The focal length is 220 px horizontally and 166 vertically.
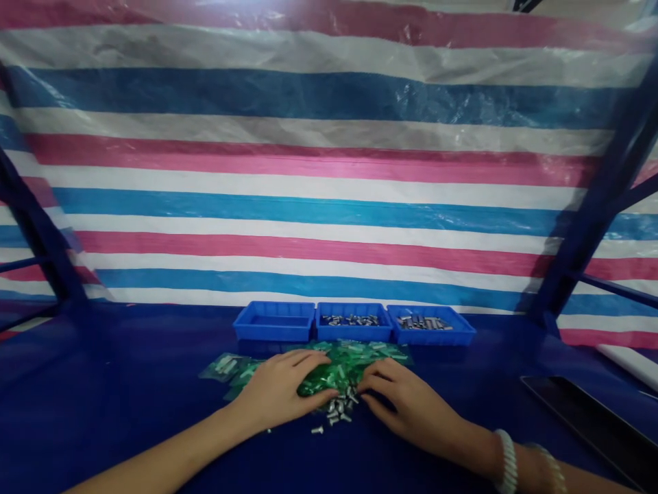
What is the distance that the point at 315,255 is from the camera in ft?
1.828

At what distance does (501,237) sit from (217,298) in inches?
28.57

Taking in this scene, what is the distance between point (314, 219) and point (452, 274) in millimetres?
386

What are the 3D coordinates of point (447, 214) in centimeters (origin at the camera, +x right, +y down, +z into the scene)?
(26.6, -9.8, 49.1)

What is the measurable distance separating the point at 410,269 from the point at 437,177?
0.936ft

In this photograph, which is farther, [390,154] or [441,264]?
[441,264]

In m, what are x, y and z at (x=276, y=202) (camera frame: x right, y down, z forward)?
(-0.118, -0.133, 0.492)

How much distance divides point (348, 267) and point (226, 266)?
1.031 feet

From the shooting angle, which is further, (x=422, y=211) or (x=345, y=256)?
(x=345, y=256)

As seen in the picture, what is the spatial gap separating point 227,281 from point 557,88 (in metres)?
0.820

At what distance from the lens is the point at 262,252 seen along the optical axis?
1.810 ft

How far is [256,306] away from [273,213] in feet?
0.927

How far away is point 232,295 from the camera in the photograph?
1.962 feet

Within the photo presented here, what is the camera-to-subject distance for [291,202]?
491 millimetres

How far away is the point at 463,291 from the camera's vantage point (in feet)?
1.873

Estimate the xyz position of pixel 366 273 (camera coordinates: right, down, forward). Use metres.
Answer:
(0.096, 0.090, 0.560)

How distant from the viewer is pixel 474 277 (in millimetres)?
541

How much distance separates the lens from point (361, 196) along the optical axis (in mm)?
475

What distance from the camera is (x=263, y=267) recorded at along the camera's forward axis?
1.848ft

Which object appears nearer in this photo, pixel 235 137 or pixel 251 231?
pixel 235 137

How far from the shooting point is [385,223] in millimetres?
513
